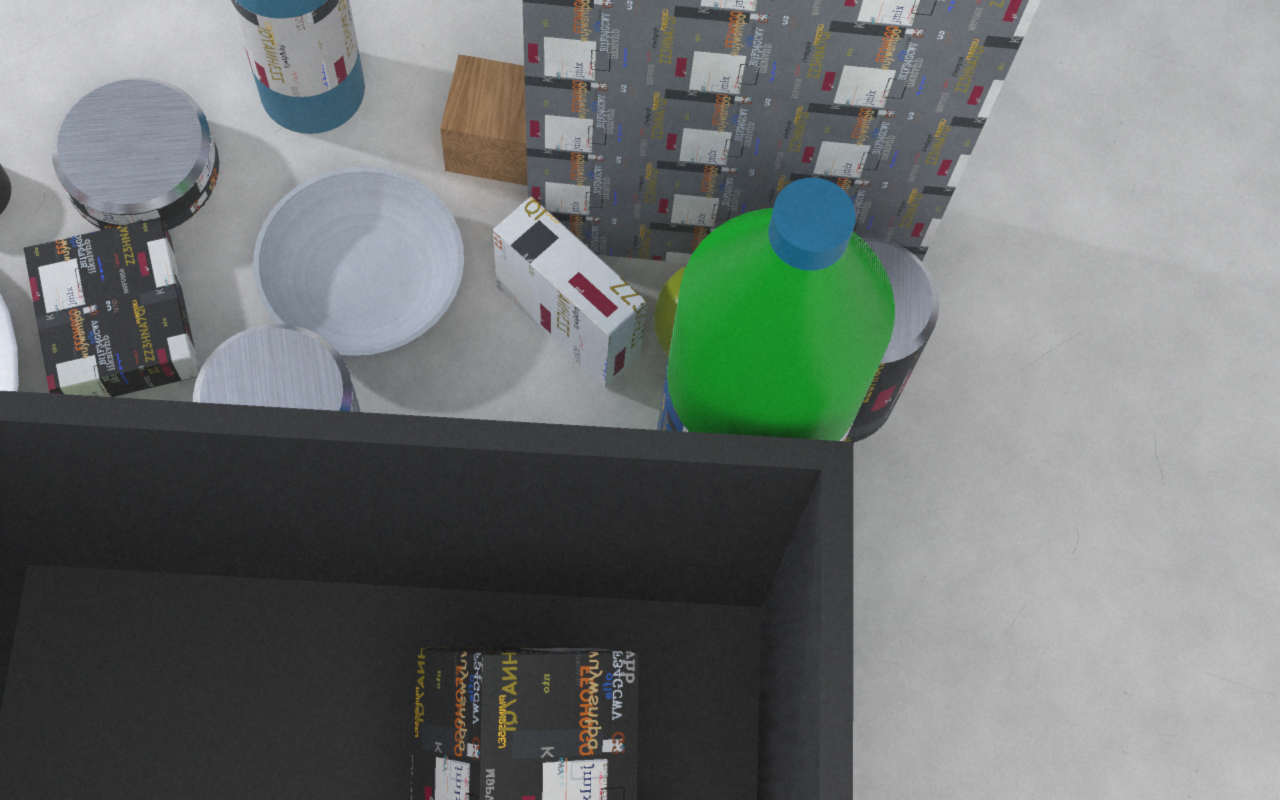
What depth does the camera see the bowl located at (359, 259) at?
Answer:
95.0 centimeters
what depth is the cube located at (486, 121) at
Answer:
93.6 centimeters
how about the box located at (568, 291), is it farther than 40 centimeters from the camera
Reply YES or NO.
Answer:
YES
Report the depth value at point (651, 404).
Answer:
93.2 centimeters
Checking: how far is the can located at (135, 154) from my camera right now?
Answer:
93.3 centimeters
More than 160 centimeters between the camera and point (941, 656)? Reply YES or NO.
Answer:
NO
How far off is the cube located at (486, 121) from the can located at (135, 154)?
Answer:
19.0 centimeters
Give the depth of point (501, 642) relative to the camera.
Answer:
87.8 centimeters
